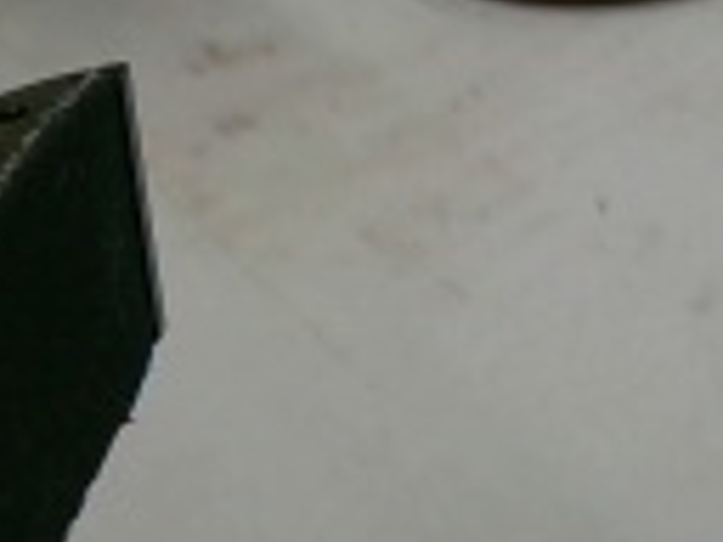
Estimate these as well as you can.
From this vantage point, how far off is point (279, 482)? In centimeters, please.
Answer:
around 18.6 cm
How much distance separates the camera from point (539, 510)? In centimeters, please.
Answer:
around 17.3 cm
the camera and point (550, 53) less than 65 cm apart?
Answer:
yes
